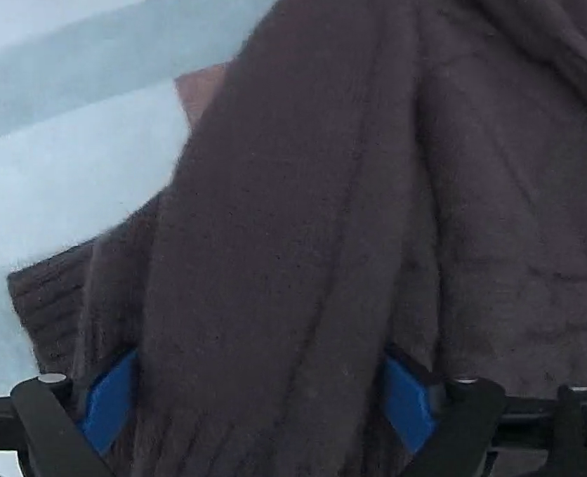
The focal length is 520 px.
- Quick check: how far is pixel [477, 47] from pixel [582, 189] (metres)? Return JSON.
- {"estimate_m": 0.084}
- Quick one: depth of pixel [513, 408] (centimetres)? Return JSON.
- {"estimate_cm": 9.1}
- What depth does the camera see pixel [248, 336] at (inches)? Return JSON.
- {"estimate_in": 5.6}
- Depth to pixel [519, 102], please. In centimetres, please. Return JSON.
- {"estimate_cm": 22.3}
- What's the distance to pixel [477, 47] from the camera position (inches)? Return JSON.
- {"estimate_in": 9.1}
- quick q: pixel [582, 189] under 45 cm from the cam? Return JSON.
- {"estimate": true}
